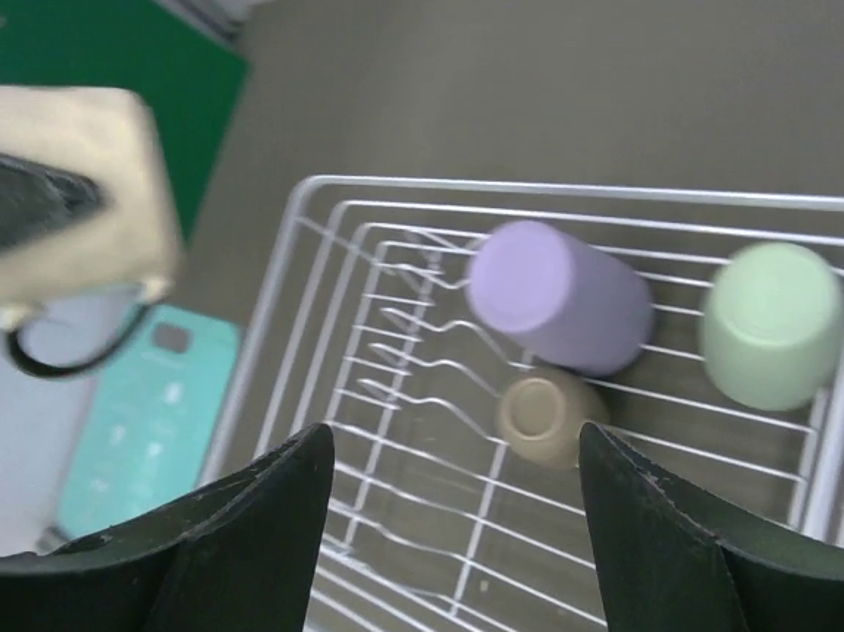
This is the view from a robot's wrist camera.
(1) Relative to where the hand is now, is the mint-green cup at 771,333 left or right?
Solution: right
(2) Report the distance the mint-green cup at 771,333 lies ahead of the fingertips along the gripper's heading. Measure in centimeters.
Solution: 9.5 centimetres
